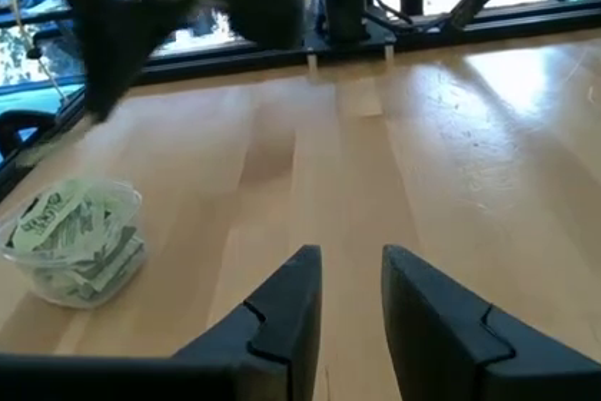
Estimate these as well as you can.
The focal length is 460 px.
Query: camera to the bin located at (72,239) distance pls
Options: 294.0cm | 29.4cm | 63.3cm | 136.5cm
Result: 29.4cm
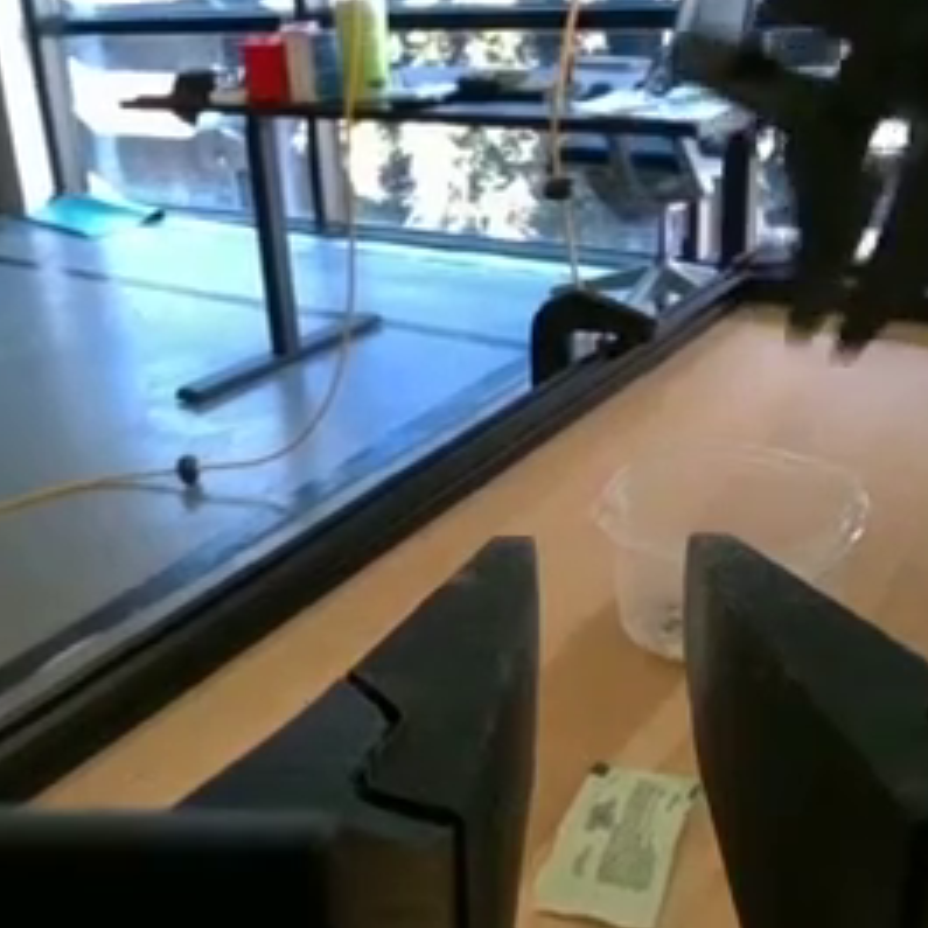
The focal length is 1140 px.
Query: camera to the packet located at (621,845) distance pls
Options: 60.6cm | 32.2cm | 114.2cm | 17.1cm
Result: 32.2cm
